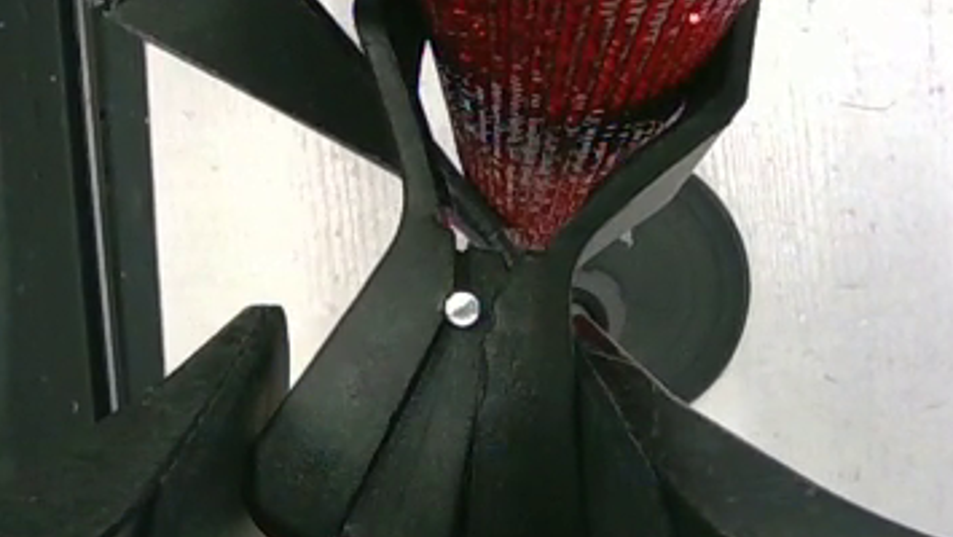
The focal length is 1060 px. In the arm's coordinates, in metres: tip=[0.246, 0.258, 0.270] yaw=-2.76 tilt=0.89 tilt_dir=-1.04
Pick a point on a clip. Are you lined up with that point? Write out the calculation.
Clip: at (460, 342)
Going straight down, the gripper lands at: (416, 335)
Offset right in the image: about 0.009 m
Offset up in the image: about 0.002 m
Image right, in the arm's axes = (cos(yaw), sin(yaw)) = (cos(-2.76), sin(-2.76)) = (-0.928, -0.372)
Image up, in the arm's axes = (-sin(yaw), cos(yaw)) = (0.372, -0.928)
Move = offset right * image right + offset up * image up = 0.009 * (-0.928, -0.372) + 0.002 * (0.372, -0.928) = (-0.008, -0.005) m
Target = tip + move = (0.246, 0.258) + (-0.008, -0.005) = (0.238, 0.253) m
Distance to move = sqrt((-0.008)^2 + (-0.005)^2) = 0.009 m
Lined up (within 0.02 m)? 0.009 < 0.02, so yes
